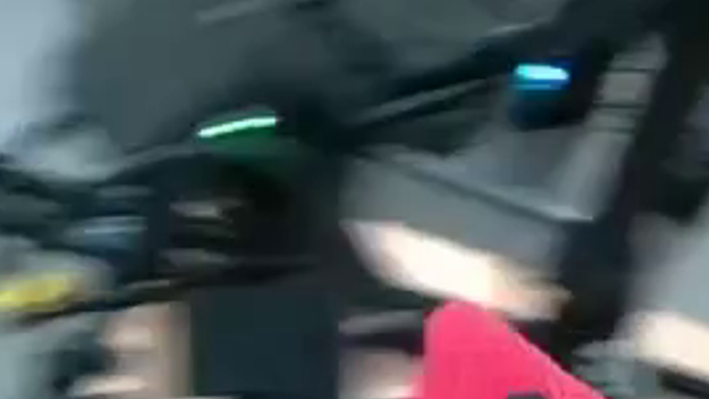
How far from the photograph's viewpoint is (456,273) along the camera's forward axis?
2.721 feet

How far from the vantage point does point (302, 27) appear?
1.059 ft

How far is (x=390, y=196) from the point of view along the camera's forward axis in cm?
225.0

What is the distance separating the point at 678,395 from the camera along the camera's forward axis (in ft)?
2.502

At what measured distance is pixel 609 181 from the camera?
0.607m

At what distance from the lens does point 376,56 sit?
32.0 cm

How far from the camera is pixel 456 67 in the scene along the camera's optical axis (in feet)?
1.076

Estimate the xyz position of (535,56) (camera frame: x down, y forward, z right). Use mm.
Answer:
(-58, 355, 75)

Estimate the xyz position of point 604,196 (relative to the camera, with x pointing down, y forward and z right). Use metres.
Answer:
(-0.002, 0.613, 0.182)

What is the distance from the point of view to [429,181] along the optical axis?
2.352 metres

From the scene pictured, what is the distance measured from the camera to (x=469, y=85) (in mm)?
334

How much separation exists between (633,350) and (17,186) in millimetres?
562

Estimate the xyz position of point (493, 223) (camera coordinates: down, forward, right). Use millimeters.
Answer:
(64, 2263, 371)
